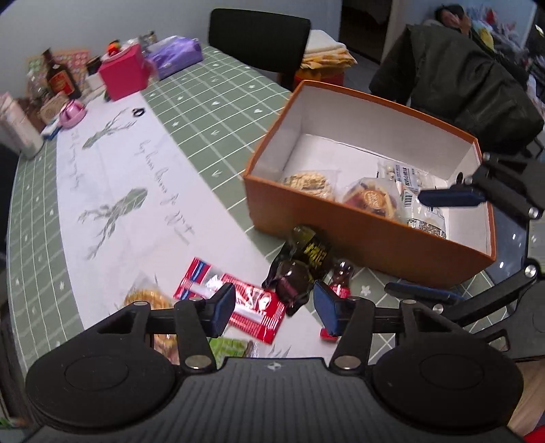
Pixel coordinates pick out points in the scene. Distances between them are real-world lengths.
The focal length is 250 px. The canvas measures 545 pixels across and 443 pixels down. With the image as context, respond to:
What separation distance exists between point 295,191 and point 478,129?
61.1 cm

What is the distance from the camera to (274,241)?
34.2 centimetres

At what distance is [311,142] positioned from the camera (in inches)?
16.75

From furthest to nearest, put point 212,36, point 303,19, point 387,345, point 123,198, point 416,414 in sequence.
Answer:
point 212,36, point 303,19, point 123,198, point 387,345, point 416,414

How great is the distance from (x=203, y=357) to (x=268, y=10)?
1285mm

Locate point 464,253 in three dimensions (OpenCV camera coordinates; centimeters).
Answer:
(19.7, 2.7, 20.7)

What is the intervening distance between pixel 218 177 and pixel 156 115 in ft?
0.89

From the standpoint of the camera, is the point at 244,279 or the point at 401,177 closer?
the point at 244,279

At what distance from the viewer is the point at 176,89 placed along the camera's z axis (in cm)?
54.8

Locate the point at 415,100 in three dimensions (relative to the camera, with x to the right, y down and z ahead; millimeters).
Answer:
(385, -344, 549)

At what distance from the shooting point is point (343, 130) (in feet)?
1.31

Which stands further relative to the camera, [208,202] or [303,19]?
[303,19]

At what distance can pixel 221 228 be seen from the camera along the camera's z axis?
355 mm

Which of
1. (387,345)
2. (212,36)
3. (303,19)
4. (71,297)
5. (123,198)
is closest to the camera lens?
(387,345)

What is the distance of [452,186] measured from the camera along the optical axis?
0.15m

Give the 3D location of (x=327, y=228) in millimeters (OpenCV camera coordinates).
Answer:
(59, 1, 272)

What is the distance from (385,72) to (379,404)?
938 millimetres

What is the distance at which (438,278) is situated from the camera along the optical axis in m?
0.27

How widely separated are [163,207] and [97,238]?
13.3cm

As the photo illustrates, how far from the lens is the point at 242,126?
45.6 centimetres

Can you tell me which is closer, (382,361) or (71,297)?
(382,361)

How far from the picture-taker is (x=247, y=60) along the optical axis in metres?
0.68

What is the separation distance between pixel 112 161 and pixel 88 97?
462 millimetres
